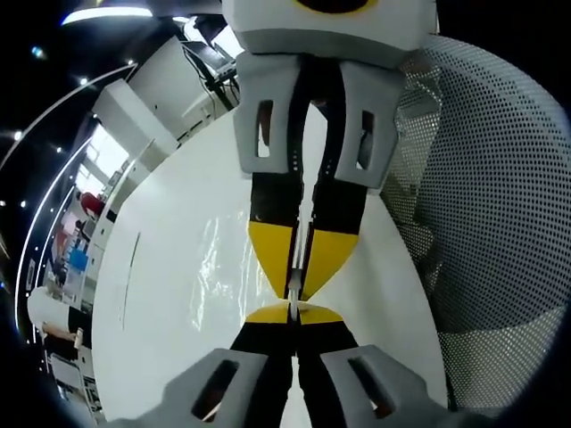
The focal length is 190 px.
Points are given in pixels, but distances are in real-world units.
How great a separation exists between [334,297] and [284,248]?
0.093m

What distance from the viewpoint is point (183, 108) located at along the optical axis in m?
3.358

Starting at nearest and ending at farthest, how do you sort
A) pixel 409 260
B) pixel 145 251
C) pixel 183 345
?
1. pixel 409 260
2. pixel 183 345
3. pixel 145 251

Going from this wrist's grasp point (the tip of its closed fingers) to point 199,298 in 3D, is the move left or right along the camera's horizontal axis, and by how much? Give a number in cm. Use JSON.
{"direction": "left", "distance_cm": 12.4}

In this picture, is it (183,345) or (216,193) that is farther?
(216,193)

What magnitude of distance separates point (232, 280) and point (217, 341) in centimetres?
8.2

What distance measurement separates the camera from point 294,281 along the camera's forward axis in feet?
0.340

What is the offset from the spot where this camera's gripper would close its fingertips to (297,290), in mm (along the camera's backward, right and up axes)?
(22, 6, 8)

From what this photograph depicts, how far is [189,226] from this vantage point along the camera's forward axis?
32.1 centimetres

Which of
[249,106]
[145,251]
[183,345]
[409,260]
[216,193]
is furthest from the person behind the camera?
[145,251]

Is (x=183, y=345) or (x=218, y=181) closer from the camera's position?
(x=183, y=345)

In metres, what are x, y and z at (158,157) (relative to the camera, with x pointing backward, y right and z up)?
(-3.130, -2.782, 1.223)

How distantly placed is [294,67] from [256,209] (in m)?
0.073

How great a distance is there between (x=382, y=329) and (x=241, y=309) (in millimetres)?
148

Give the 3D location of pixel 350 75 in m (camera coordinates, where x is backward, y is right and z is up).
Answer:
(-0.066, 0.027, 0.064)

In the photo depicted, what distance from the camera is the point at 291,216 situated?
0.095 metres

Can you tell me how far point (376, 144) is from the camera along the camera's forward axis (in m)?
0.077

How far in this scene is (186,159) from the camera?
56.1cm

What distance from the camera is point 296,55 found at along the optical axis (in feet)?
0.209

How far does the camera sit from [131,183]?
7.801 feet

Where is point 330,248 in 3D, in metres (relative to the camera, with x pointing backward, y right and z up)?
(-0.095, 0.020, -0.017)

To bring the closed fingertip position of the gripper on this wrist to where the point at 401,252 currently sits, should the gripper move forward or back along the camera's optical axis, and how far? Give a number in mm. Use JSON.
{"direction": "forward", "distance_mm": 28}

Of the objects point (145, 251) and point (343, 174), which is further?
point (145, 251)

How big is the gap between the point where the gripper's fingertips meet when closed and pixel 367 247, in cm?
9.1

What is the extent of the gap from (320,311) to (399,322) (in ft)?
0.299

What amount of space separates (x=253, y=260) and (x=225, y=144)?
355 mm

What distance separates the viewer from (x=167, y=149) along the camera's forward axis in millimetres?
3304
